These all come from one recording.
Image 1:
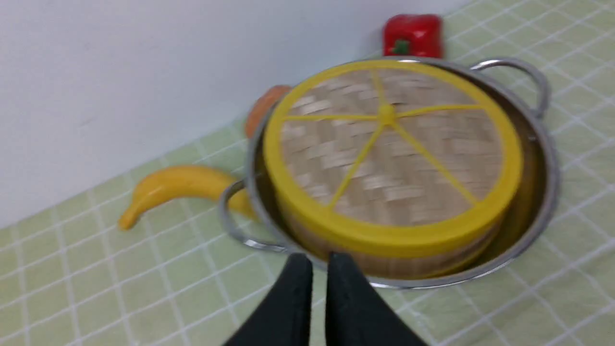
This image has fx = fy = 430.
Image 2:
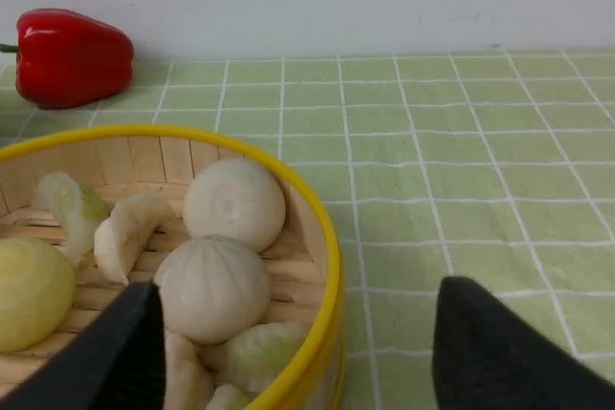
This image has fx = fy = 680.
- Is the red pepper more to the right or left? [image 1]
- right
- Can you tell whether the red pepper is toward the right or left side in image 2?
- left
